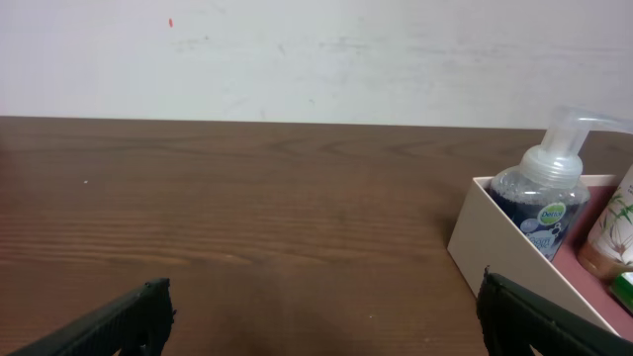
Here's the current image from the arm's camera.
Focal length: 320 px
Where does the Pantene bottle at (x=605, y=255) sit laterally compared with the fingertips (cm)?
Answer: 27.5 centimeters right.
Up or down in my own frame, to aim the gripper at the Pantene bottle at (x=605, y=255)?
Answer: Down.
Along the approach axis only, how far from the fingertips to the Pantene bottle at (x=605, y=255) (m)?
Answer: 0.171 meters.
